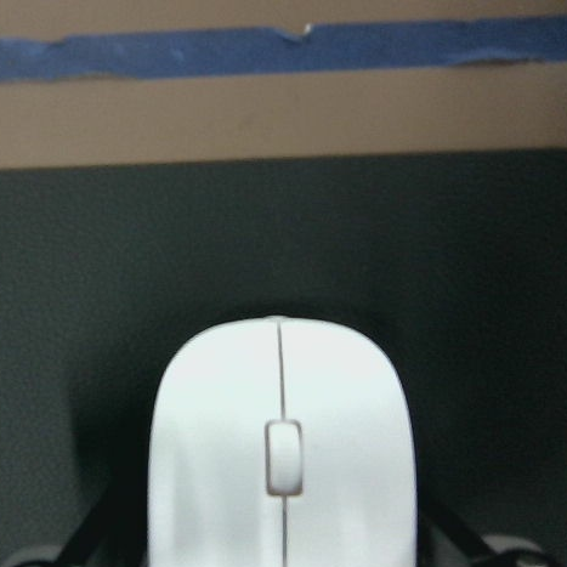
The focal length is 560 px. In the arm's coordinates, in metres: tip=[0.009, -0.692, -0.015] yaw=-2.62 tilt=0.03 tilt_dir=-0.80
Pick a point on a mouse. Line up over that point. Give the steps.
Mouse: at (281, 464)
Where the gripper would land: (258, 494)
Gap right in the picture ≈ 0.003 m
Gap up in the picture ≈ 0.025 m
Picture right, in the arm's axes = (cos(yaw), sin(yaw)) = (cos(-2.62), sin(-2.62)) = (-0.867, -0.498)
Picture up, in the arm's axes = (-sin(yaw), cos(yaw)) = (0.498, -0.867)
Move = gap right * picture right + gap up * picture up = 0.003 * (-0.867, -0.498) + 0.025 * (0.498, -0.867) = (0.010, -0.023) m
New position = tip + move = (0.009, -0.692) + (0.010, -0.023) = (0.019, -0.715) m
Distance to move = sqrt(0.010^2 + (-0.023)^2) = 0.025 m
Lined up already (within 0.02 m)? 0.025 >= 0.02, so no
